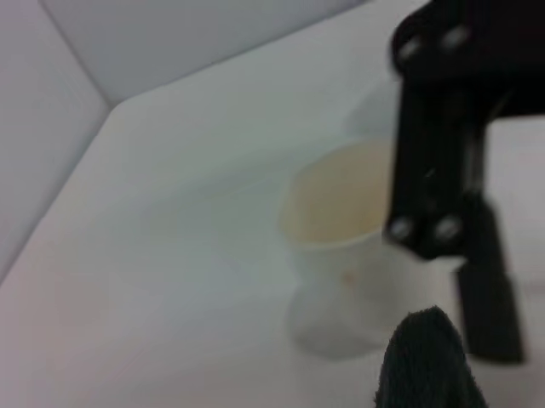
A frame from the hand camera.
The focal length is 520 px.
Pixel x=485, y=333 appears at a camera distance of 6.1 inches.
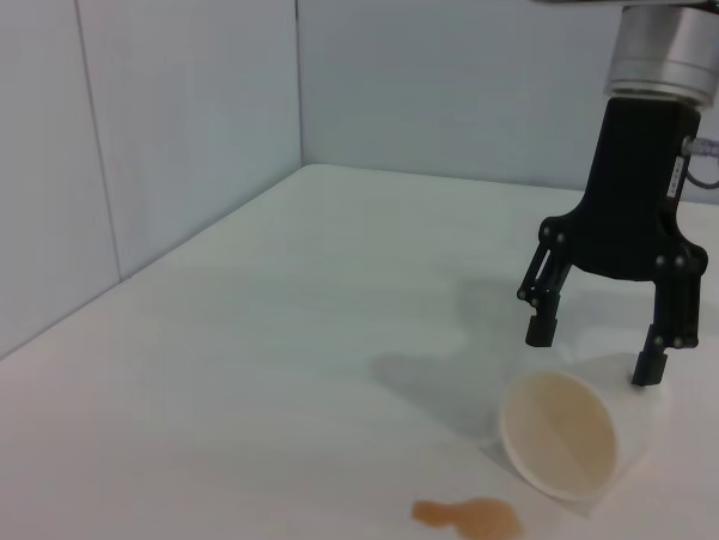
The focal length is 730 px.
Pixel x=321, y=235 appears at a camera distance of 29.5 inches.
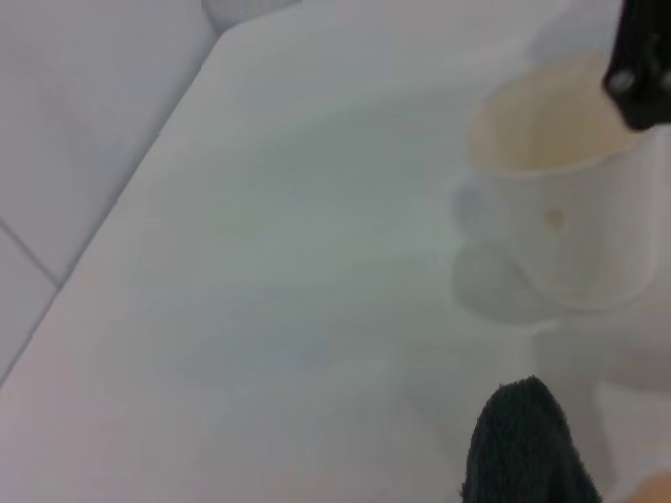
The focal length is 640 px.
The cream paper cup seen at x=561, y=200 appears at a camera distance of 8.9 inches.
